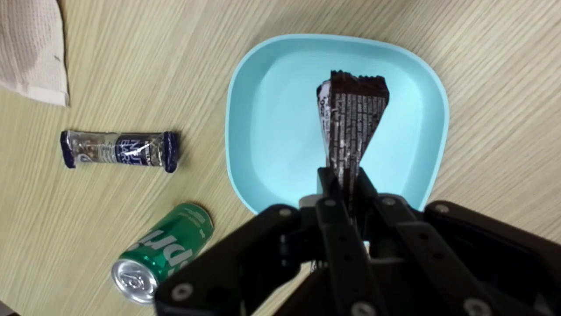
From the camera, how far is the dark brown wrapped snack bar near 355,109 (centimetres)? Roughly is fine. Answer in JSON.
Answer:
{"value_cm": 15}
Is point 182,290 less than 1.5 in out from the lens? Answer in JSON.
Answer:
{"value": false}
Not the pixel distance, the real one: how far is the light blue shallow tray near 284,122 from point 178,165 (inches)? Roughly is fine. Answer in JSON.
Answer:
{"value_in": 6}
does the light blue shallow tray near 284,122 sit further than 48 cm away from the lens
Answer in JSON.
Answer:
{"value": false}
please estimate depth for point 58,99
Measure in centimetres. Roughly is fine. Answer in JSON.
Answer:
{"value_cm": 38}
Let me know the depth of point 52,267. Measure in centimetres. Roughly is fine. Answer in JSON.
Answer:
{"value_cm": 51}
